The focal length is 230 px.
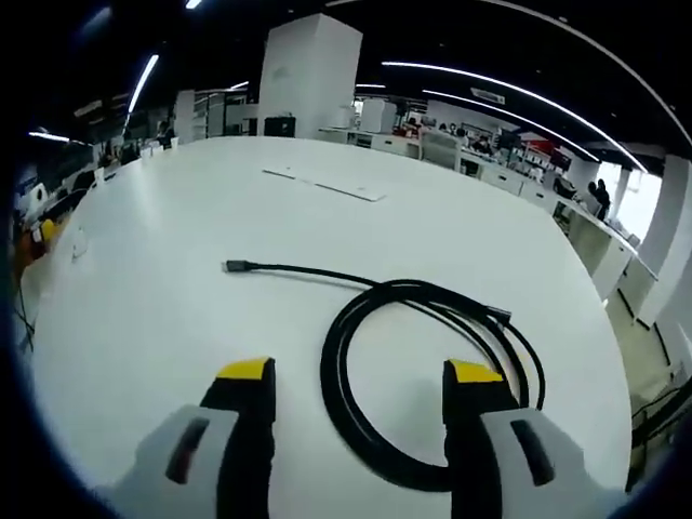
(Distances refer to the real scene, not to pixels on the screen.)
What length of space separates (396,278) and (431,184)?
43.0 centimetres

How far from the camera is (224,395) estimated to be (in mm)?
70

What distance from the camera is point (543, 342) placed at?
156 mm

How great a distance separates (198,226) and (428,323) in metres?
0.298

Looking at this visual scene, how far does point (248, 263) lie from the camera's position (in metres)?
0.191

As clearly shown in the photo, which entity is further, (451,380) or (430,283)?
(430,283)

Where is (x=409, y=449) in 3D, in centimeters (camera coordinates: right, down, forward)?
(2.8, 9.9, 9.1)

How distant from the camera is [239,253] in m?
0.213

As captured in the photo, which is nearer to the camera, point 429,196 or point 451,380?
point 451,380

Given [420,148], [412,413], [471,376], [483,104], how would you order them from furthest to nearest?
[483,104] > [420,148] > [412,413] > [471,376]

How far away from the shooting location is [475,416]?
0.060 m

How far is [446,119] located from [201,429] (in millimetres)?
6392

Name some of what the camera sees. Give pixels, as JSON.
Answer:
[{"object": "coiled Type-C cable", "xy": [337, 378]}]

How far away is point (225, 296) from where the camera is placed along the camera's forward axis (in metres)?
0.165

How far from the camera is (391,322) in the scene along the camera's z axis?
6.59 inches

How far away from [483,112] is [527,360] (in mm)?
6308

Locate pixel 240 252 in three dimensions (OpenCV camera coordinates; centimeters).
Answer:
(-12.1, -1.4, 21.5)

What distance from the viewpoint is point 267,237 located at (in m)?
0.244
